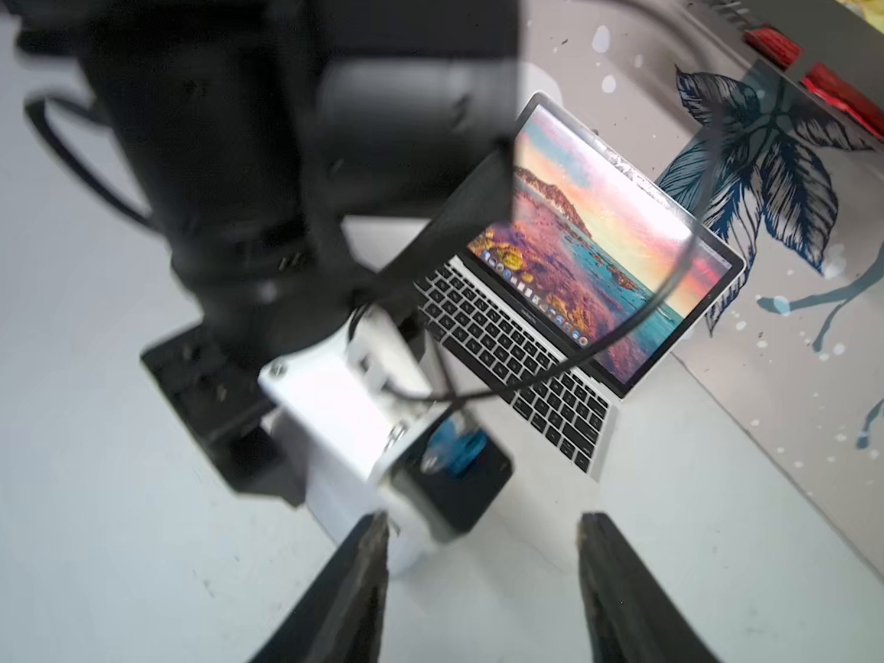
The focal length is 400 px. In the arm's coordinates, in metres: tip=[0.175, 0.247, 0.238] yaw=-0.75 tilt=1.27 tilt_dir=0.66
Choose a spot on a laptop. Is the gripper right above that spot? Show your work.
Laptop: pixel (558, 273)
Where the gripper would land: (306, 642)
Error right in the image ≈ 0.179 m
Error up in the image ≈ 0.336 m
Image right, in the arm's axes = (cos(yaw), sin(yaw)) = (cos(-0.75), sin(-0.75)) = (0.732, -0.682)
Image up, in the arm's axes = (-sin(yaw), cos(yaw)) = (0.682, 0.732)
Move = error right × image right + error up × image up = 0.179 × (0.732, -0.682) + 0.336 × (0.682, 0.732) = (0.360, 0.124) m
Goal = tip + move = (0.175, 0.247) + (0.360, 0.124) = (0.535, 0.371) m
Length of the move = √(0.360² + 0.124²) = 0.381 m
Lined up (within 0.02 m)? 0.381 ≥ 0.02, so no
